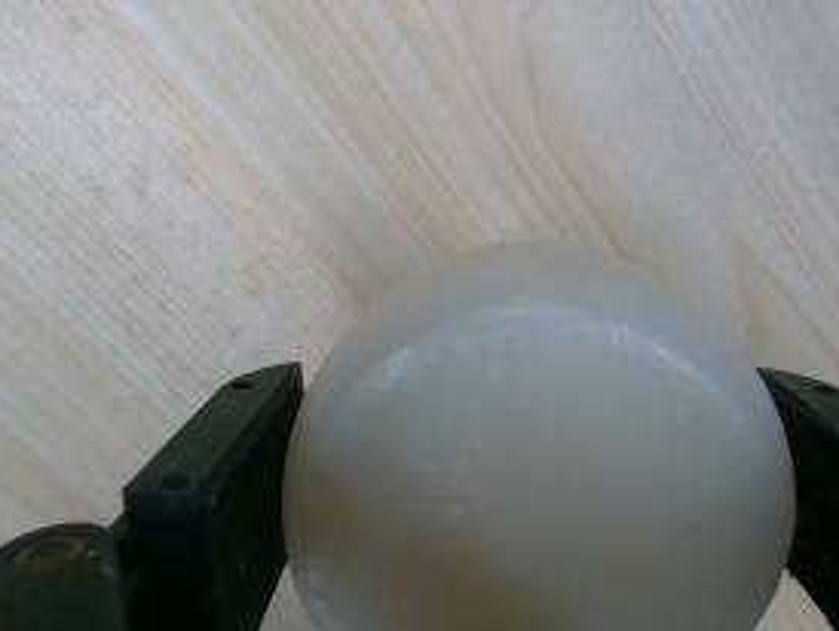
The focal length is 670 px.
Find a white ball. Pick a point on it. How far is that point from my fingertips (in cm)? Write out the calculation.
Where the fingertips would meet: at (520, 405), depth ≈ 11.2 cm
White ball: at (537, 485), depth ≈ 7.1 cm
Forward = object depth − fingertip depth = 7.1 − 11.2 = -4.1 cm
Right of the fingertips ≈ -0.1 cm
Down from the fingertips ≈ 0.6 cm
Total distance = √(forward² + right² + down²) = √((-4.1)² + (-0.1)² + 0.6²) = 4.1 cm
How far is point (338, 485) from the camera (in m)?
0.073
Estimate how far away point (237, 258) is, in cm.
13.9
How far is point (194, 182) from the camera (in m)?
0.134
